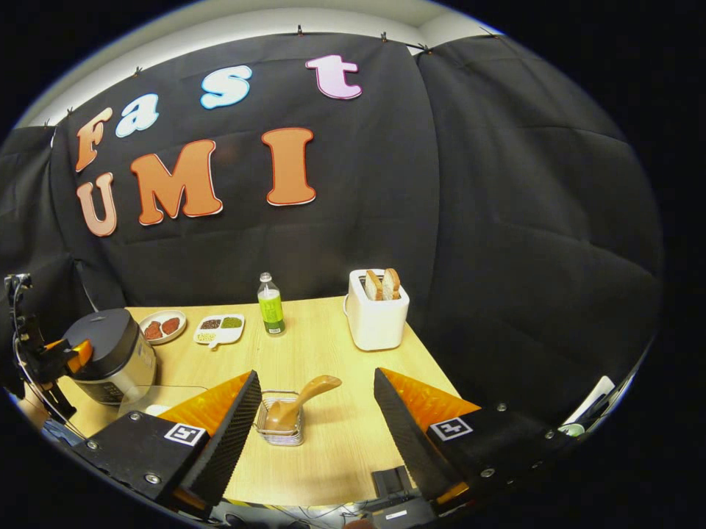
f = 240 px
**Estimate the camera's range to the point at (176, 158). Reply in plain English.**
Looking through the camera, the point at (176, 158) is about 55.9 centimetres away.

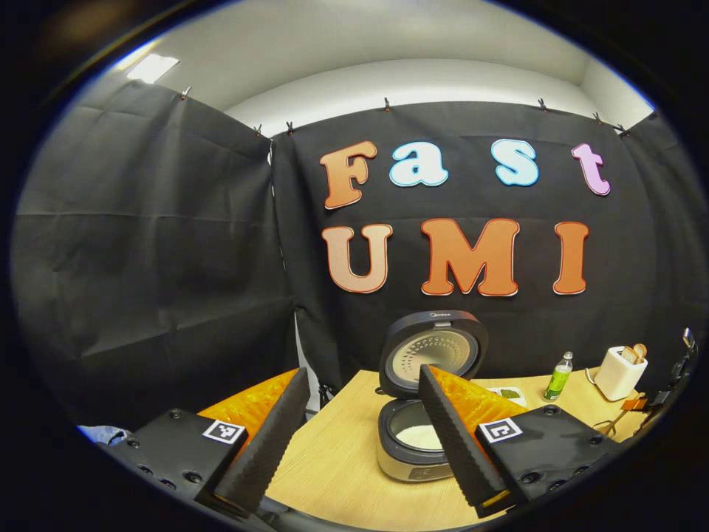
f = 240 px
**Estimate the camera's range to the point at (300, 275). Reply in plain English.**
Looking through the camera, the point at (300, 275) is about 115.7 centimetres away.

